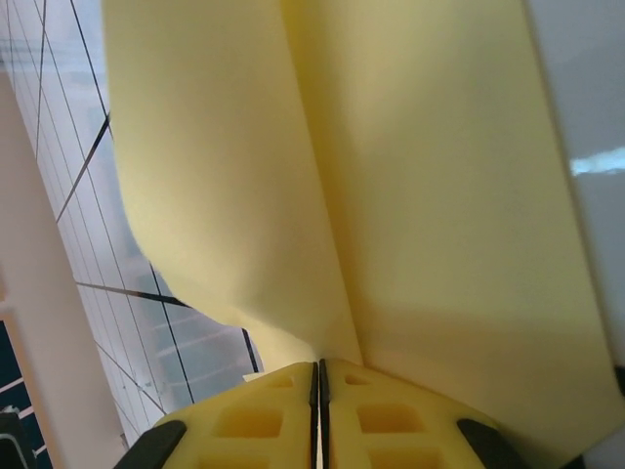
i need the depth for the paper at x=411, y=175 The paper at x=411, y=175 sits about 0.063 meters away.
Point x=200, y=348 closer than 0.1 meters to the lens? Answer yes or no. no
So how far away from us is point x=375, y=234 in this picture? About 0.073 meters from the camera.
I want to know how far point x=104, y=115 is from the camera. The camera is 0.209 meters from point x=104, y=115.
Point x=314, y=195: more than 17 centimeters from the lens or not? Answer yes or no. no
